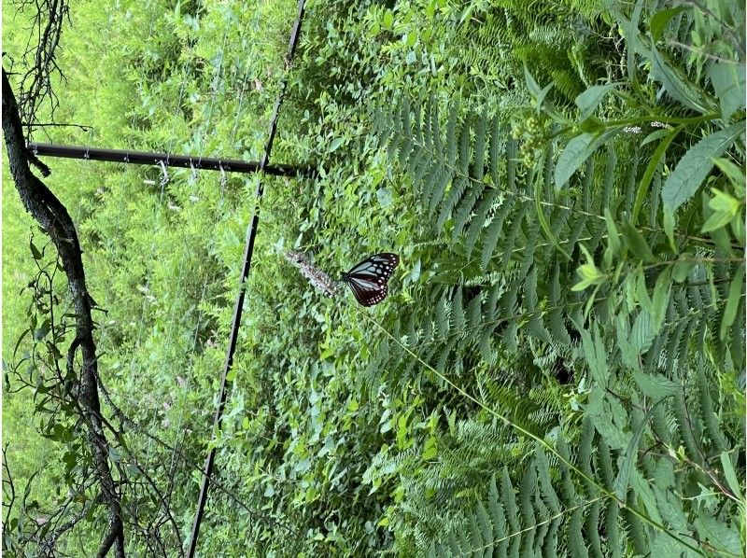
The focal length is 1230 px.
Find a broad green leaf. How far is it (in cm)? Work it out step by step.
Position in the image: (630, 457)
Edge pixels: (617, 496), (659, 399)
Apparent span = √((659 − 617)² + (496 − 399)²) = 106 px
True span ≈ 8.5 cm
Depth = focal length × true span ÷ apparent span = 1230 × 8.5 ÷ 106 = 98.6 cm
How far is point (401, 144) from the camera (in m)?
1.208
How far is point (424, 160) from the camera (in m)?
1.188
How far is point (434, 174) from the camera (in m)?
1.174
